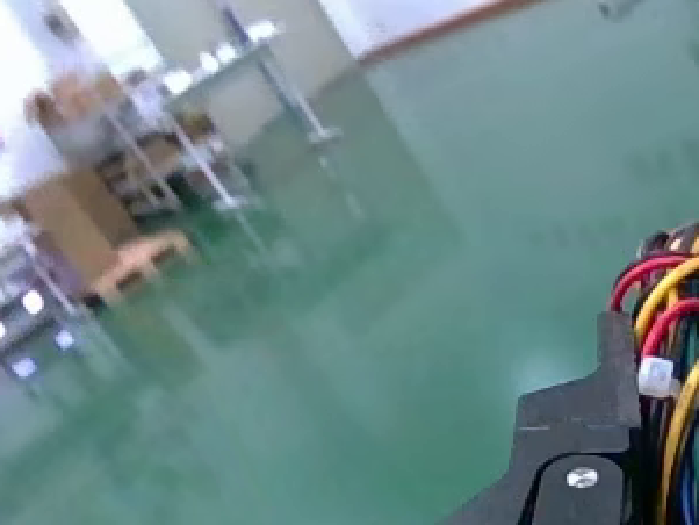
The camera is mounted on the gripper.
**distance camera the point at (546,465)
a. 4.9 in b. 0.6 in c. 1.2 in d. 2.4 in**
a.

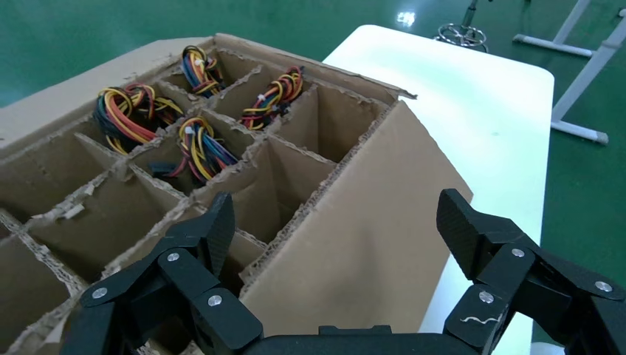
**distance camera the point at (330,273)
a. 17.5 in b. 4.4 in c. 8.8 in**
c.

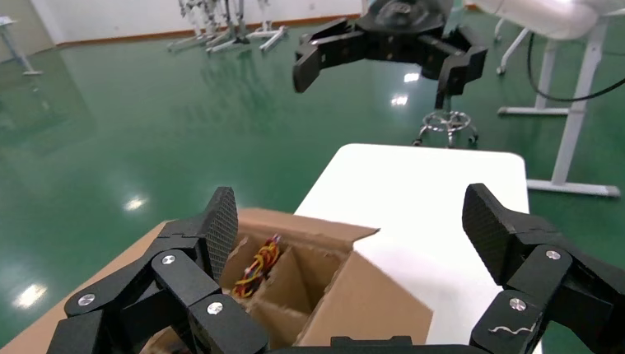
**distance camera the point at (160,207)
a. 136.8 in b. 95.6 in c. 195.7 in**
b.

